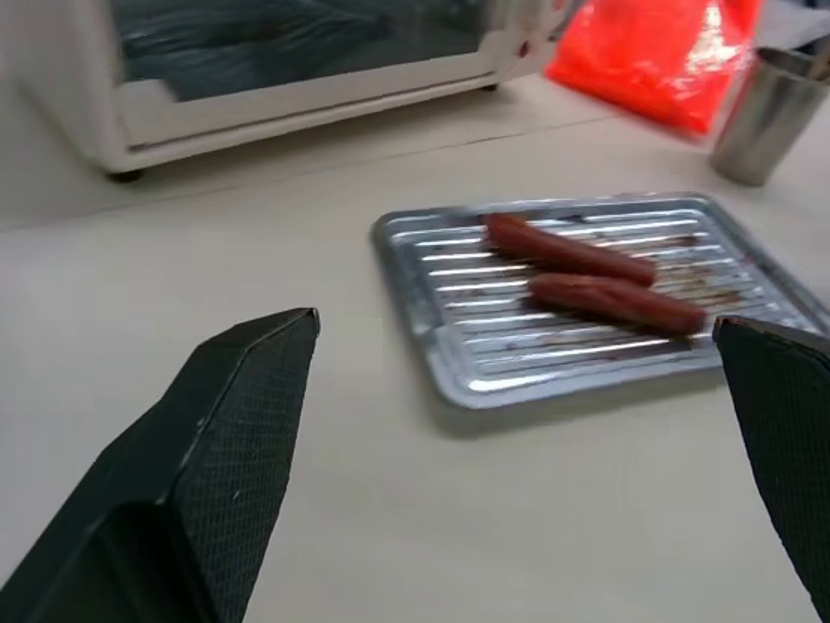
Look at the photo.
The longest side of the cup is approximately four inches.
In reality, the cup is two inches wide.
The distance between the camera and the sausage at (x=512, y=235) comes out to twelve inches.
